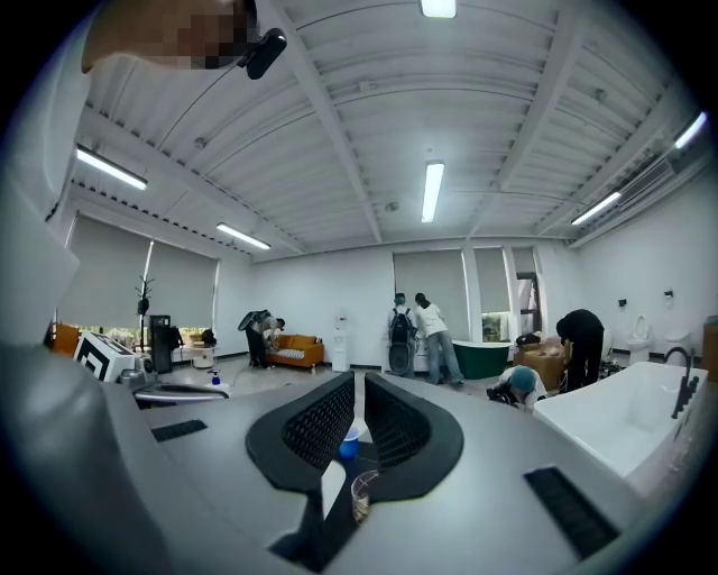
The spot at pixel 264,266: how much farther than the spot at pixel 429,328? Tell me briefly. 1.9 m more distance.
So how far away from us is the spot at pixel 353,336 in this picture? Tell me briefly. It's 3.6 m away.
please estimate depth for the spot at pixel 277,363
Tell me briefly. Maybe 3.3 m.
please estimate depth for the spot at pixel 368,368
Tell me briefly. 3.4 m, roughly.
